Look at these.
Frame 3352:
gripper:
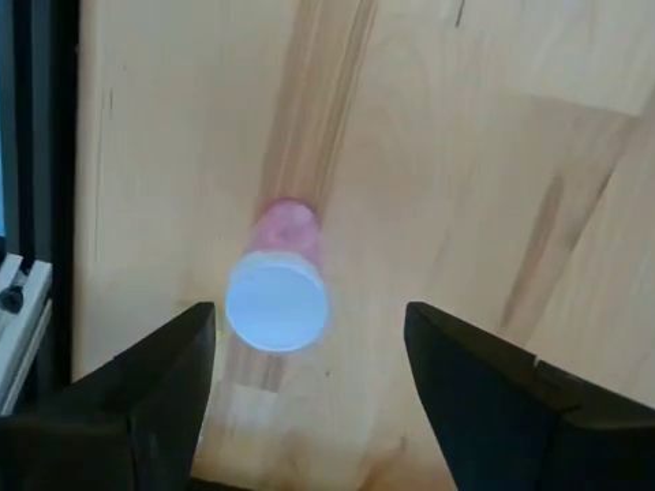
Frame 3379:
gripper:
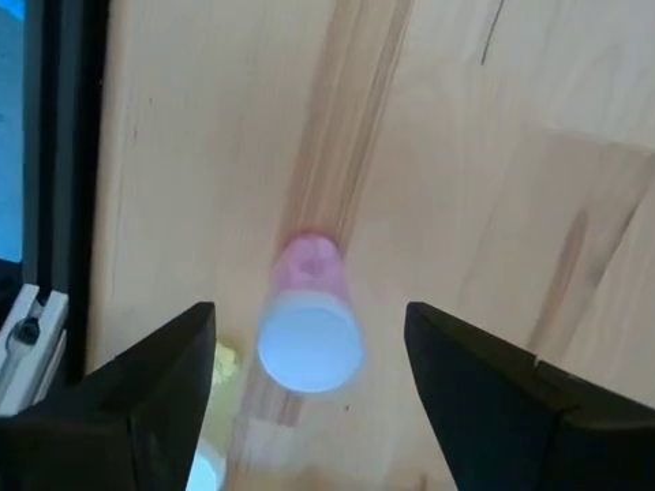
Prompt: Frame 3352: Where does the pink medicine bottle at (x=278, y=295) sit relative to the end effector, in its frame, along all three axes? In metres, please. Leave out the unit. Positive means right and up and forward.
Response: (-0.011, 0.008, -0.002)

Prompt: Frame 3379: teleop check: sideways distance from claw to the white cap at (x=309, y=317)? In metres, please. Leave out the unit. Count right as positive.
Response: -0.004

